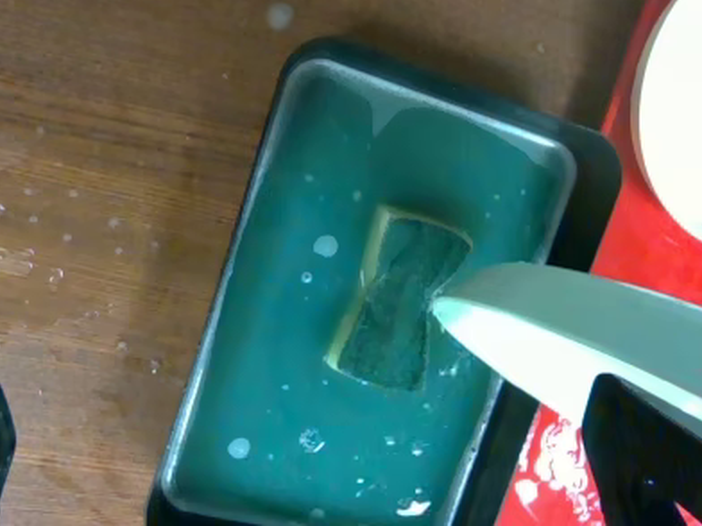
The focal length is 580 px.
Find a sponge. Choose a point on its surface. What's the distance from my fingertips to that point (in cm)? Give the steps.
Where the fingertips would meet: at (297, 411), depth ≈ 9.5 cm
Sponge: at (414, 249), depth ≈ 31.6 cm
Ahead = object depth - fingertip depth = 31.6 - 9.5 = 22.1 cm
Right of the fingertips ≈ 6.1 cm
Down from the fingertips ≈ -1.0 cm
Distance = √(ahead² + right² + down²) = √(22.1² + 6.1² + (-1.0)²) = 22.9 cm
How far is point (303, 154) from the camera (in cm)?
31.3
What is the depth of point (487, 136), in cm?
32.5
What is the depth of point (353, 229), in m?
0.323
